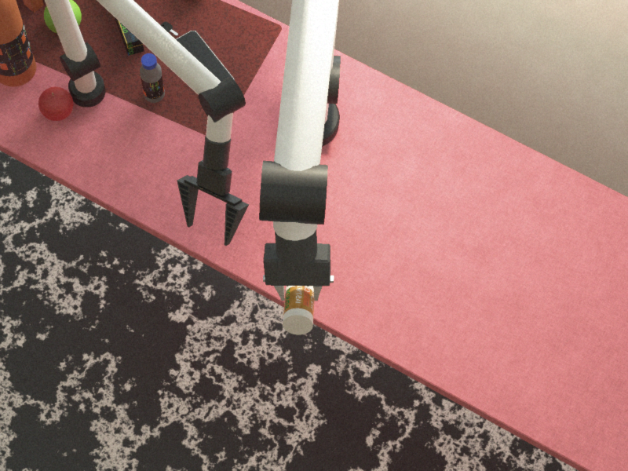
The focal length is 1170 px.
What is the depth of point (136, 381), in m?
2.965
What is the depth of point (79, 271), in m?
3.083
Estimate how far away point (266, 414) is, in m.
2.944
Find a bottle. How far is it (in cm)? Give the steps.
Location: (298, 309)
Opposite edges: (297, 334), (300, 286)
Apparent span = sqrt((300 - 297)^2 + (334 - 286)^2) = 48 px
True span: about 8.1 cm
Depth = focal length * true span / apparent span = 1170 * 8.1 / 48 = 197.4 cm
